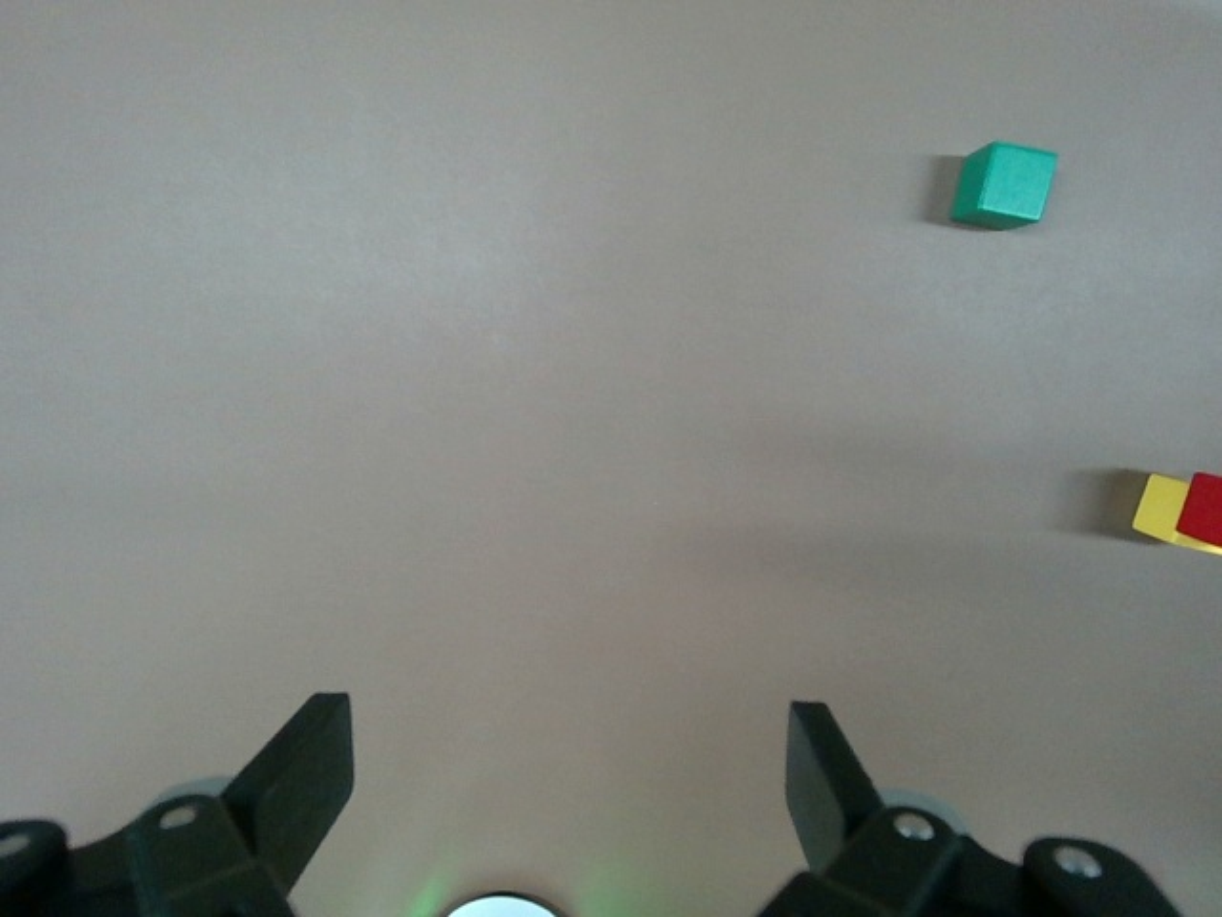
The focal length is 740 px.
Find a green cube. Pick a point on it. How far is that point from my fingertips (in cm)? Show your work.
Where the fingertips would meet: at (569, 746), depth: about 16.4 cm
Green cube: at (1007, 176), depth: about 53.6 cm
Ahead = object depth - fingertip depth = 53.6 - 16.4 = 37.2 cm
Right of the fingertips: about 29.6 cm
Down from the fingertips: about -27.4 cm
Distance = sqrt(ahead^2 + right^2 + down^2) = sqrt(37.2^2 + 29.6^2 + (-27.4)^2) = 54.9 cm
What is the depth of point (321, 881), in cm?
70.8
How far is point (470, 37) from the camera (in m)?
0.575
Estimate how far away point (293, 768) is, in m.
0.123
